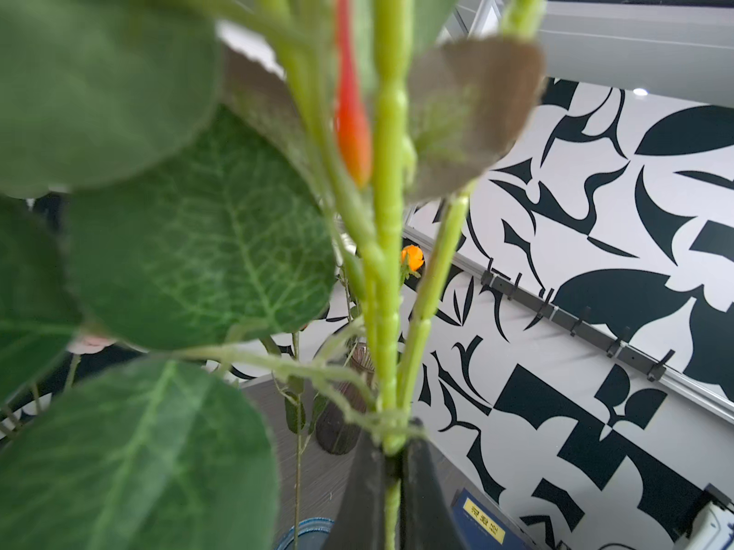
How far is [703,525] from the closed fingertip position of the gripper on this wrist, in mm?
631

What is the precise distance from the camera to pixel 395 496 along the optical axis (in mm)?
81

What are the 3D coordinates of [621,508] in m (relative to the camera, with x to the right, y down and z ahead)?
(0.544, 0.467, 0.632)

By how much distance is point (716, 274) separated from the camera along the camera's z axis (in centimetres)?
53.6

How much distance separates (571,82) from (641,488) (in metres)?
0.856

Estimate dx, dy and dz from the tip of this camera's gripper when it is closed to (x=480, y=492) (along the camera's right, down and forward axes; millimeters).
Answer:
(272, 444, 645)

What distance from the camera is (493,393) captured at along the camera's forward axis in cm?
79.9

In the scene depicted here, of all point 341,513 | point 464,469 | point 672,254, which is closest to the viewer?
point 341,513

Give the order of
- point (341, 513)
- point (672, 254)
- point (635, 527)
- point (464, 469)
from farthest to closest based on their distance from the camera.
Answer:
point (464, 469)
point (635, 527)
point (672, 254)
point (341, 513)

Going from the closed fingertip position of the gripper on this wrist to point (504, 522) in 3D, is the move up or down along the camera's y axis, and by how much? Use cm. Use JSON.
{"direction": "down", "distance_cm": 46.7}

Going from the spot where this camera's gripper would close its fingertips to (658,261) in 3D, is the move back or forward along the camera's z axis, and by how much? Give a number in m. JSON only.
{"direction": "forward", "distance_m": 0.493}

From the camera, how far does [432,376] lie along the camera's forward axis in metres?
0.914

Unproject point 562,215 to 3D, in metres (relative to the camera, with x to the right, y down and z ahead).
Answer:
(0.471, -0.133, 0.699)

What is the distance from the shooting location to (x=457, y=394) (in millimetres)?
864

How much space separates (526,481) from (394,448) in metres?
0.889

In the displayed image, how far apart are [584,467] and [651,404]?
0.648 ft

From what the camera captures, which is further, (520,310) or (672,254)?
(520,310)

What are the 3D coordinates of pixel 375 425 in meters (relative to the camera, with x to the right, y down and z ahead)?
(0.003, 0.039, 0.088)

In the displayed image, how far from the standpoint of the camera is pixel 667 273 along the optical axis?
581 mm

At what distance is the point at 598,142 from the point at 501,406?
64.3cm

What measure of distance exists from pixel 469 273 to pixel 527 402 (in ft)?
1.087

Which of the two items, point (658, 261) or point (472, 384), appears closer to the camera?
point (658, 261)

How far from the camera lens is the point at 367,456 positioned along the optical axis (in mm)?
77

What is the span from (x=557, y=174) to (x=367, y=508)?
838 millimetres

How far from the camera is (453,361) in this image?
87.2 cm

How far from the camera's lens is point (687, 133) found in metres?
0.559

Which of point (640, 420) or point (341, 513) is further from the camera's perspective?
point (640, 420)
